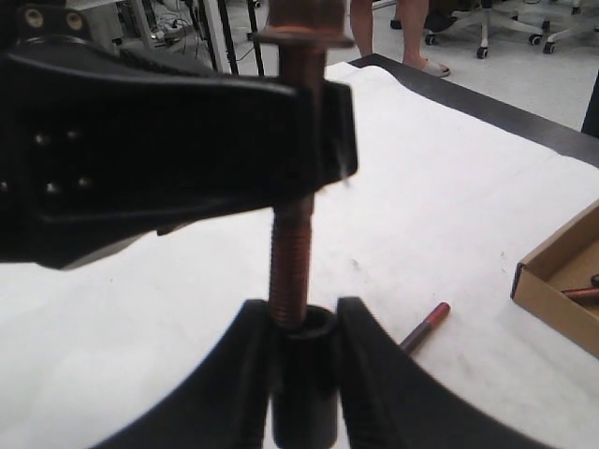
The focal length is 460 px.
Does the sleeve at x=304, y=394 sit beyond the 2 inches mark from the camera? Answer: Yes
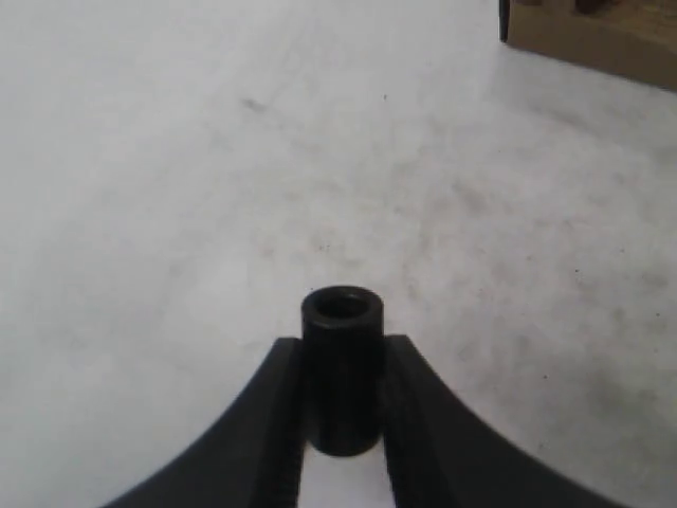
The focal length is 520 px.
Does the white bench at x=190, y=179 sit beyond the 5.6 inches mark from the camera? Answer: Yes
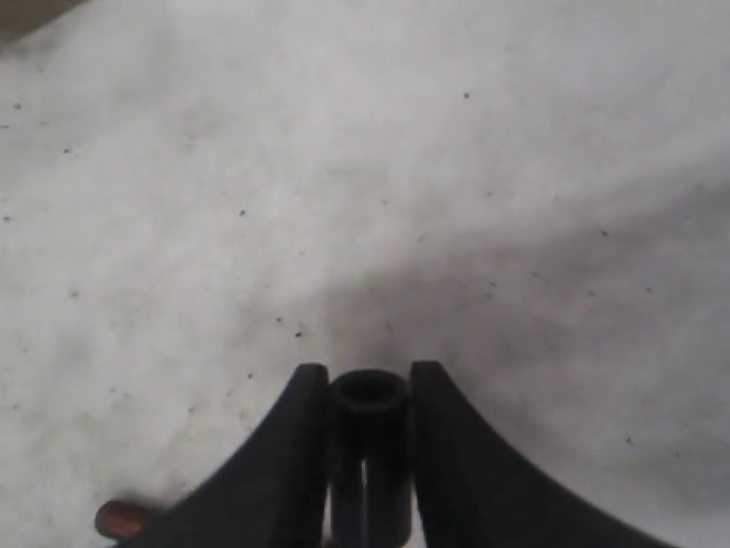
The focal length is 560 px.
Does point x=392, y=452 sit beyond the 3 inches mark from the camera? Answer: Yes
